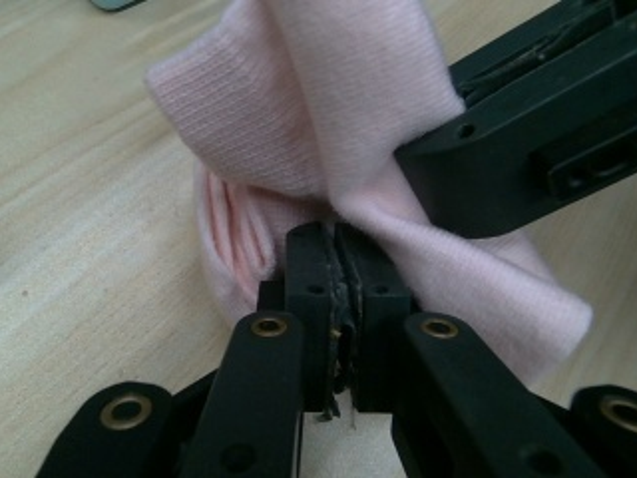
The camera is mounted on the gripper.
Q1. Is the camera more than 30mm away from point (239, 50)?
(1) No
(2) Yes
A1. 2

Q2. distance camera point (4, 271)
(1) 56mm
(2) 97mm
A2. 2

Q3. Report the point-to-point distance between point (305, 124) and point (4, 271).
(1) 80mm
(2) 163mm
A3. 1

Q4. the depth at point (120, 333)?
(1) 100mm
(2) 143mm
(3) 296mm
(4) 206mm
A4. 1

Q5. What depth would a depth sensor at the camera report for point (460, 136)?
(1) 69mm
(2) 32mm
(3) 150mm
A5. 1

